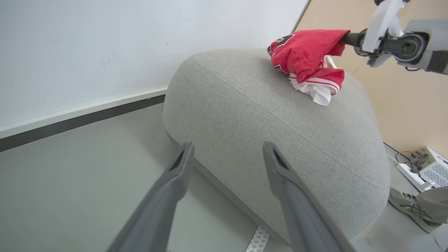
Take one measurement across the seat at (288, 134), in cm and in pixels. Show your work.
True size ≈ 50.8 cm
Edge pixels: (198, 53), (378, 216)
Apparent size = sqrt((378 - 198)^2 + (216 - 53)^2) = 243 px
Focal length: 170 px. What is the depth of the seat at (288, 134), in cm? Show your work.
Depth = focal length * true size / apparent size = 170 * 50.8 / 243 = 35.5 cm
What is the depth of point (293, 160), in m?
0.323
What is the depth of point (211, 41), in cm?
75.6
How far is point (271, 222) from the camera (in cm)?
39.7
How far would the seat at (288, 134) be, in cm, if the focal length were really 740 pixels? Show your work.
Depth = focal length * true size / apparent size = 740 * 50.8 / 243 = 154.7 cm
